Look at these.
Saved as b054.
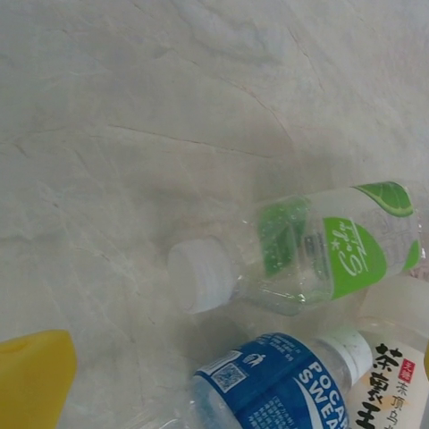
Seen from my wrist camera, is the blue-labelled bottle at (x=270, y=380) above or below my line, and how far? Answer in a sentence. In the tool frame, the up-or-down offset from the tool line to the blue-labelled bottle at (x=270, y=380) is 0.057 meters down.
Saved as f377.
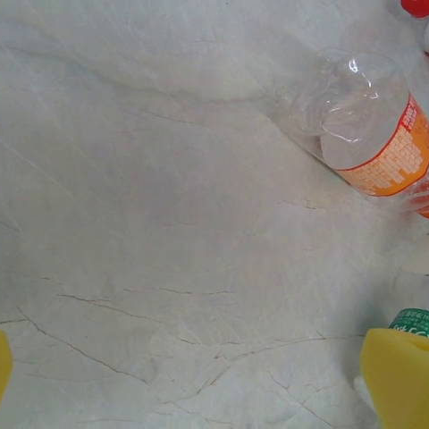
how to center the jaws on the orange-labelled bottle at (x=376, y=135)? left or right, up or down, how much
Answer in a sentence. You point straight at the orange-labelled bottle at (x=376, y=135) after moving 0.103 meters to the right and 0.029 meters up.
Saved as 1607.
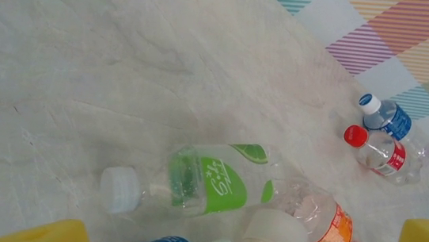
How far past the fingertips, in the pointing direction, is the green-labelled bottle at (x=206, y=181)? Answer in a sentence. Ignoring sideways offset, the green-labelled bottle at (x=206, y=181) is ahead of the fingertips along the tool axis by 0.126 meters.
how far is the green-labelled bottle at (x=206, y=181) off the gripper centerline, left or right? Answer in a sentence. Lining my fingers up with the green-labelled bottle at (x=206, y=181) takes a sideways move of 0.027 meters to the left.
